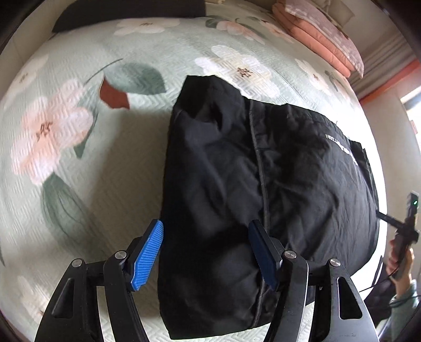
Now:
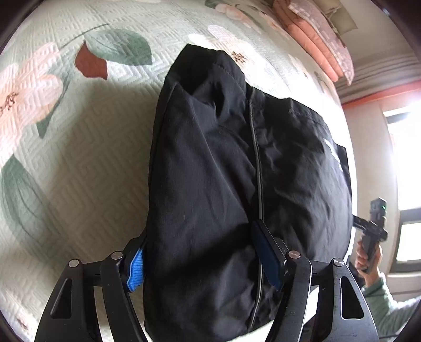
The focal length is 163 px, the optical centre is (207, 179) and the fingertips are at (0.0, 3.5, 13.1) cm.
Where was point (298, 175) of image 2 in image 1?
[297, 169]
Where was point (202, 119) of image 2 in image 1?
[204, 135]
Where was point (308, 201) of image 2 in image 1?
[309, 191]
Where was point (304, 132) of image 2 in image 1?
[302, 132]
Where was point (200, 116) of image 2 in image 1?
[201, 133]
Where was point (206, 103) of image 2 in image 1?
[207, 121]
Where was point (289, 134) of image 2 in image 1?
[288, 135]
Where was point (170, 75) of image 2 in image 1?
[177, 103]
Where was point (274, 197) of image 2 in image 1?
[276, 188]
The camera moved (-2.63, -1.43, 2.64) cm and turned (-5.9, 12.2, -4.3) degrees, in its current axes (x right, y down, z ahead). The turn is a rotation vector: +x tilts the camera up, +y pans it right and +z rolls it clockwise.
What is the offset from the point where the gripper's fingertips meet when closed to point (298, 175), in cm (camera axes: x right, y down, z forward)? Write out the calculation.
Match in image 1: (297, 169)
Lens distortion: noticeable, but triangulation still works here
Corrected for the turn = (297, 169) rotated by (5.9, -12.2, 4.3) degrees = (258, 159)
Shift in x = 258 − 298 = -40 px
Pixels from centre = 258 − 207 = 51 px
Depth = (focal length × move right − pixels from centre × move ahead) ÷ shift = (163 × (-2.63) − 51 × 2.64) ÷ (-40) = (-428.69 − 134.64) ÷ (-40) = -563.33 ÷ (-40) = 14.1 cm
Right of the camera ≈ 9.0 cm
Down from the camera ≈ -0.4 cm
Offset = (right, down, depth) − fingertips = (9.0, -0.4, 14.1) − (0.0, 3.5, 13.1) = (9.0, -3.9, 1.0) cm
Between the fingers? no
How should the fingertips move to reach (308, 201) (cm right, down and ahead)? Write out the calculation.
Match in image 1: (309, 191)
Lens distortion: noticeable, but triangulation still works here
Corrected for the turn = (309, 191) rotated by (5.9, -12.2, 4.3) degrees = (265, 179)
Shift in x = 265 − 308 = -43 px
Pixels from centre = 265 − 207 = 58 px
Depth = (focal length × move right − pixels from centre × move ahead) ÷ shift = (163 × (-2.63) − 58 × 2.64) ÷ (-43) = (-428.69 − 153.12) ÷ (-43) = -581.81 ÷ (-43) = 13.5 cm
Right of the camera ≈ 9.8 cm
Down from the camera ≈ 2.1 cm
Offset = (right, down, depth) − fingertips = (9.8, 2.1, 13.5) − (0.0, 3.5, 13.1) = (9.8, -1.4, 0.4) cm
Between the fingers? no
